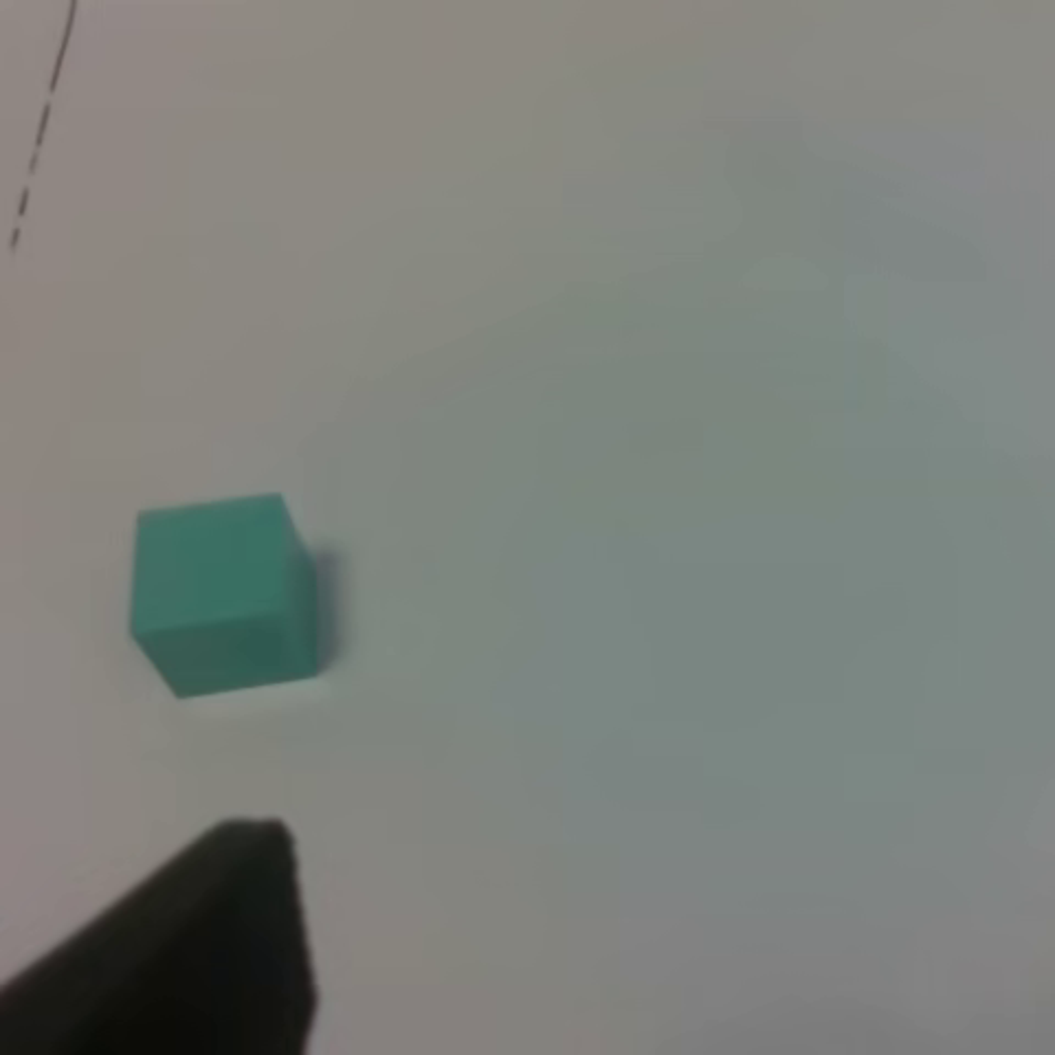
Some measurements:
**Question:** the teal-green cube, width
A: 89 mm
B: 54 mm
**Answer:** B

